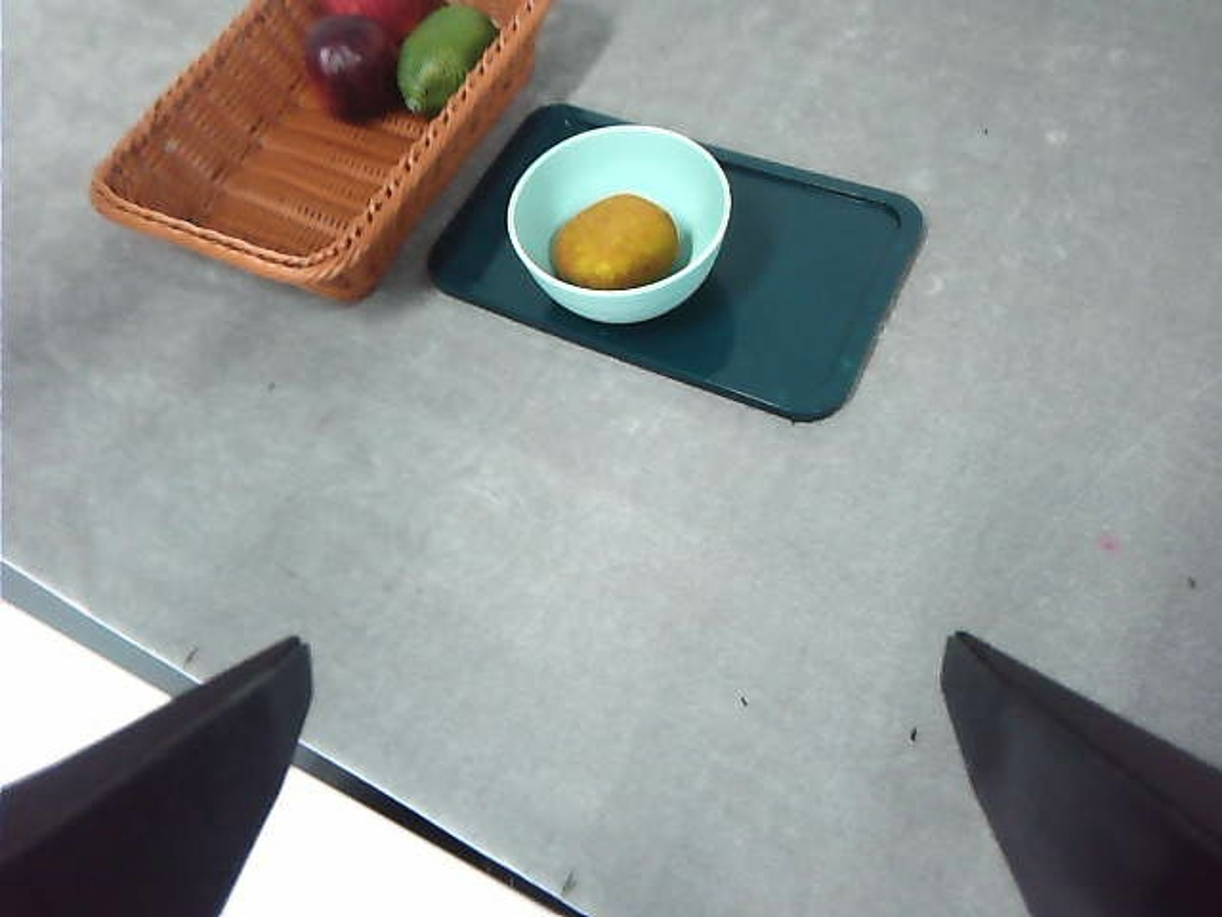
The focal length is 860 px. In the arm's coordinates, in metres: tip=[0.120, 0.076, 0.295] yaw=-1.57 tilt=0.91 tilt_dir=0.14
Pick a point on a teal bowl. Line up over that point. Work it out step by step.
Teal bowl: at (655, 163)
Where the gripper would land: (731, 861)
Error right in the image ~ -0.023 m
Error up in the image ~ 0.358 m
Image right, in the arm's axes = (cos(yaw), sin(yaw)) = (cos(-1.57), sin(-1.57)) = (0.001, -1.000)
Image up, in the arm's axes = (-sin(yaw), cos(yaw)) = (1.000, 0.001)
Move = error right * image right + error up * image up = -0.023 * (0.001, -1.000) + 0.358 * (1.000, 0.001) = (0.358, 0.023) m
Goal = tip + move = (0.120, 0.076) + (0.358, 0.023) = (0.478, 0.099) m
Length of the move = sqrt(0.358**2 + 0.023**2) = 0.359 m
Lined up already (within 0.02 m)? 0.359 >= 0.02, so no
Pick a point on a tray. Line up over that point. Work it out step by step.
Tray: at (778, 329)
Where the gripper would land: (731, 861)
Error right in the image ~ 0.040 m
Error up in the image ~ 0.269 m
Image right, in the arm's axes = (cos(yaw), sin(yaw)) = (cos(-1.57), sin(-1.57)) = (0.001, -1.000)
Image up, in the arm's axes = (-sin(yaw), cos(yaw)) = (1.000, 0.001)
Move = error right * image right + error up * image up = 0.040 * (0.001, -1.000) + 0.269 * (1.000, 0.001) = (0.269, -0.040) m
Goal = tip + move = (0.120, 0.076) + (0.269, -0.040) = (0.389, 0.036) m
Length of the move = sqrt(0.269**2 + (-0.040)**2) = 0.272 m
Lined up already (within 0.02 m)? 0.272 >= 0.02, so no
